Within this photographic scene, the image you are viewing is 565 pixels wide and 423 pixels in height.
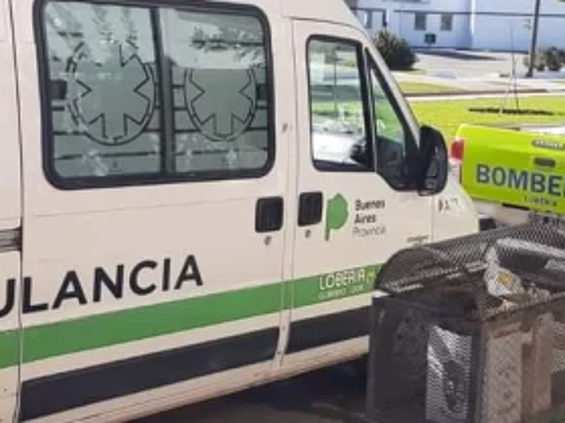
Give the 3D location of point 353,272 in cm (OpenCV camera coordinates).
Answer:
(34, 29, 571)

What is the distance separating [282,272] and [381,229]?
0.70m

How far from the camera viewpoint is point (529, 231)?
12.1ft

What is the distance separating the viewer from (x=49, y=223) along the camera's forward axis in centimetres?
435

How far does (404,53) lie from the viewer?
1740 inches

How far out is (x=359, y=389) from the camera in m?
6.50

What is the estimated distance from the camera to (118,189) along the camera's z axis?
15.0ft

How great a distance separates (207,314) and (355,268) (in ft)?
3.16

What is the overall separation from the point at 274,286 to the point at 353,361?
1.20m

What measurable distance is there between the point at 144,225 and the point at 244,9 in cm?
104

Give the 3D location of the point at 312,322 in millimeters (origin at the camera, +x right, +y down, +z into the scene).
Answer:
(141, 514, 5572)

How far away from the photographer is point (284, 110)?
523cm

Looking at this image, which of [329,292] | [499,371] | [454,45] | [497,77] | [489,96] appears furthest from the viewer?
[454,45]

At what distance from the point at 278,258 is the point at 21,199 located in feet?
4.51

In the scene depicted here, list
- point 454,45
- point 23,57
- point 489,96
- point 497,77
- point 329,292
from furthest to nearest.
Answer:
point 454,45, point 497,77, point 489,96, point 329,292, point 23,57

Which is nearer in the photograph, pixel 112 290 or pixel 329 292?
pixel 112 290

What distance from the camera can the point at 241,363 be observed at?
5.28 metres

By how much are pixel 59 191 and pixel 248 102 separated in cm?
106

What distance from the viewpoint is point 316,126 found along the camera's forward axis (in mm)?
5427

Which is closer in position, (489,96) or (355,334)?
(355,334)

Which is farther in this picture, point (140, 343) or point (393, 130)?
point (393, 130)

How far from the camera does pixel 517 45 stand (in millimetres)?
71354

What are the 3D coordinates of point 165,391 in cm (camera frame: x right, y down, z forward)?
(-48, 74, 498)
